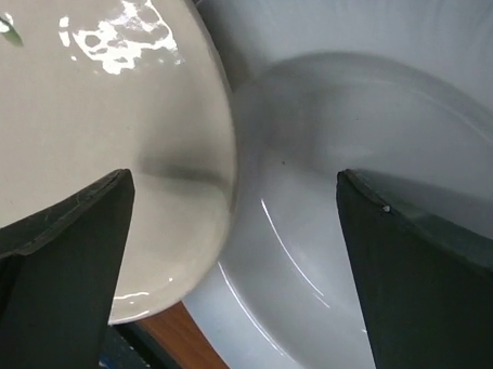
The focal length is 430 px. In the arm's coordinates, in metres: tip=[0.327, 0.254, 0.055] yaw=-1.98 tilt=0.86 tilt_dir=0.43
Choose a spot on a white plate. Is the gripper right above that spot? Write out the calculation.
White plate: pixel (114, 84)
Spot straight below the gripper: (233, 178)
Error right in the picture ≈ -0.039 m
Error up in the picture ≈ 0.030 m
Picture right, in the arm's axes = (cos(yaw), sin(yaw)) = (cos(-1.98), sin(-1.98)) = (-0.398, -0.917)
Picture up, in the arm's axes = (-sin(yaw), cos(yaw)) = (0.917, -0.398)
Move = error right × picture right + error up × picture up = -0.039 × (-0.398, -0.917) + 0.030 × (0.917, -0.398) = (0.043, 0.024) m
Goal = tip + move = (0.327, 0.254) + (0.043, 0.024) = (0.370, 0.278) m
Length of the move = √(0.043² + 0.024²) = 0.049 m
Lined up (within 0.02 m)? 0.049 ≥ 0.02, so no
